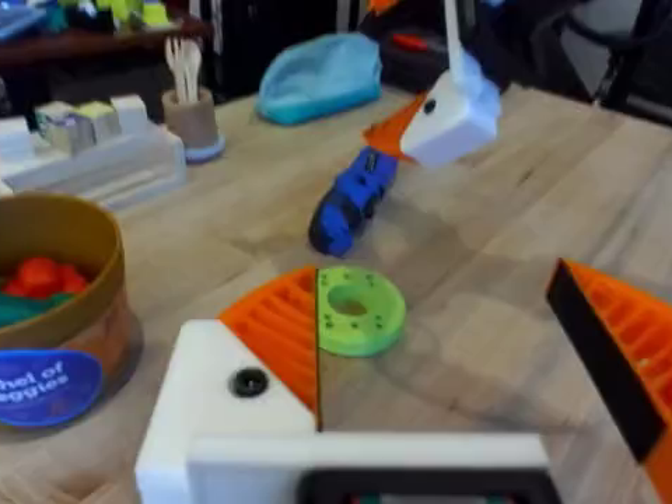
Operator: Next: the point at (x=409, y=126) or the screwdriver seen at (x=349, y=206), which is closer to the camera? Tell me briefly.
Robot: The point at (x=409, y=126) is closer to the camera.
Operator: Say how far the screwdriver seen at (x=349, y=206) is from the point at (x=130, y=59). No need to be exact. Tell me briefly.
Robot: ~314 centimetres
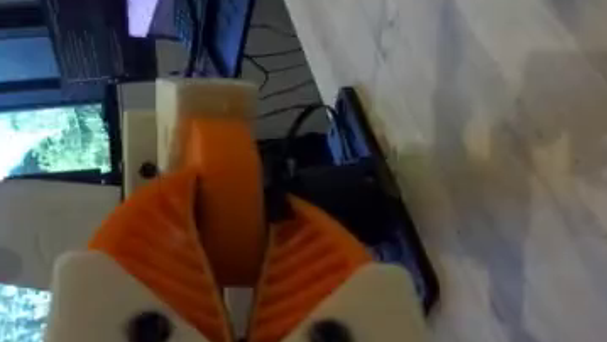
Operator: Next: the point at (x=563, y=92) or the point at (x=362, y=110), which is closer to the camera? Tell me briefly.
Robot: The point at (x=563, y=92) is closer to the camera.
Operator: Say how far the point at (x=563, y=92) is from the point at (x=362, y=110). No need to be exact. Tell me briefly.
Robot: ~24 centimetres
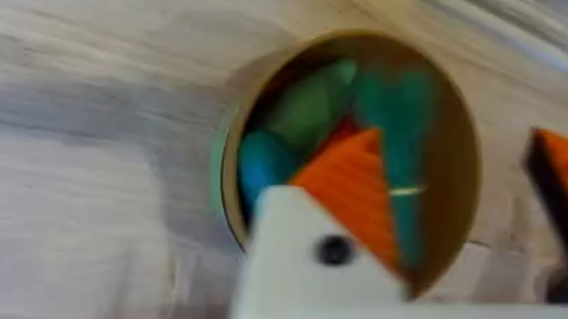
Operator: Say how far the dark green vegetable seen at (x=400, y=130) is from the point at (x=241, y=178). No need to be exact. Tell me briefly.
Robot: ~12 centimetres
